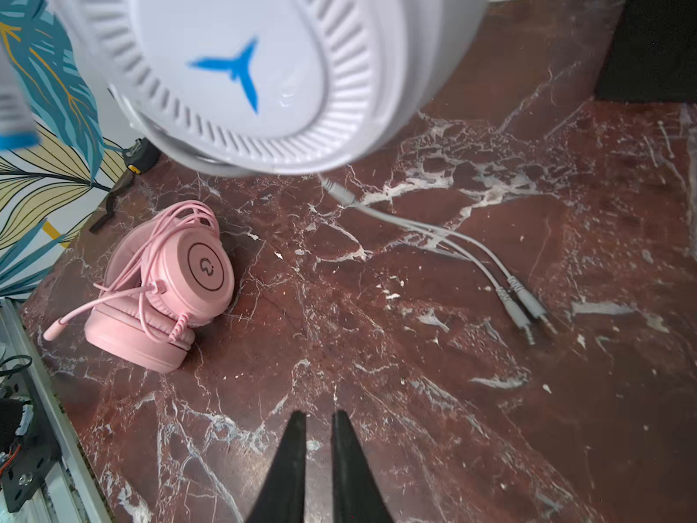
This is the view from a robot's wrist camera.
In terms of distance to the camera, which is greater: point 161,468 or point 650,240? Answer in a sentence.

I think point 161,468.

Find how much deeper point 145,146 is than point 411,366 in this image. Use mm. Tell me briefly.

Around 258 mm, I think.

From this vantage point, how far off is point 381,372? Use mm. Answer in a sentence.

I'd estimate 258 mm.

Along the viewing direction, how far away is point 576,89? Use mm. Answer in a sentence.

Its depth is about 312 mm.

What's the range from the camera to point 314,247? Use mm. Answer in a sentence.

Its depth is about 332 mm.

